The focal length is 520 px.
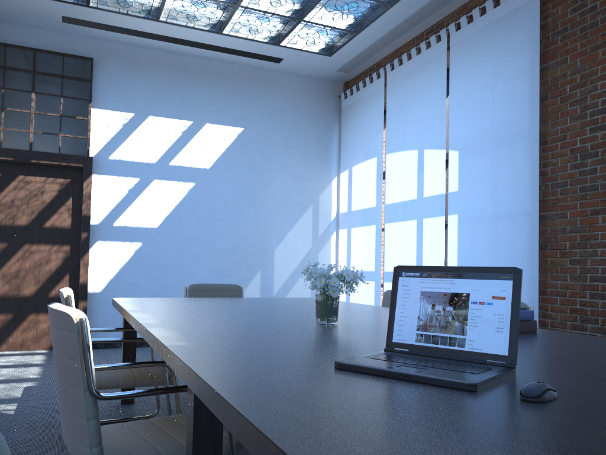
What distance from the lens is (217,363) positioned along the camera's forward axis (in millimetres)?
1434

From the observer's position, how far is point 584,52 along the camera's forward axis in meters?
4.29

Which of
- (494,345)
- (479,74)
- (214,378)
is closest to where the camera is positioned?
(214,378)

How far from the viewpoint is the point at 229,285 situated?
192 inches

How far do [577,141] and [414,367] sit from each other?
3762 mm

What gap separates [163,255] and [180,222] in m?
0.50

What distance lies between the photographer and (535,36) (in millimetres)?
4670

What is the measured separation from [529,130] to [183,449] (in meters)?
4.11

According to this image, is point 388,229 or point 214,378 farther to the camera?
point 388,229

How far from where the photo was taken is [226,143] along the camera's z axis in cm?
744

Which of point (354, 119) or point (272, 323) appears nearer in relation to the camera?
point (272, 323)

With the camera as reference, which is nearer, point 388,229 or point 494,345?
point 494,345

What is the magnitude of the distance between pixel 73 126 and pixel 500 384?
6.59 metres

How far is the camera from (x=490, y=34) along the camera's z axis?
5.18 metres

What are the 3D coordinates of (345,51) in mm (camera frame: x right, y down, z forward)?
(567, -2638, 7022)

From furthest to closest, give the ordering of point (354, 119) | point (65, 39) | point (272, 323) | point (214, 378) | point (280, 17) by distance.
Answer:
point (354, 119), point (65, 39), point (280, 17), point (272, 323), point (214, 378)

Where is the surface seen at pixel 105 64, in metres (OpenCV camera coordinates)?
(-2.57, -2.39, 6.82)

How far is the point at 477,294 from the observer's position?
1466 millimetres

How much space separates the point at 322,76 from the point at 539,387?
747 cm

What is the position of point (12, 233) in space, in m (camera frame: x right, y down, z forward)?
(-3.54, -0.19, 6.39)

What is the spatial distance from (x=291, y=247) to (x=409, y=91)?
2.78m

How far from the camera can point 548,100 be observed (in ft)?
15.1

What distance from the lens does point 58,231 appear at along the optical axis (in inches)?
260
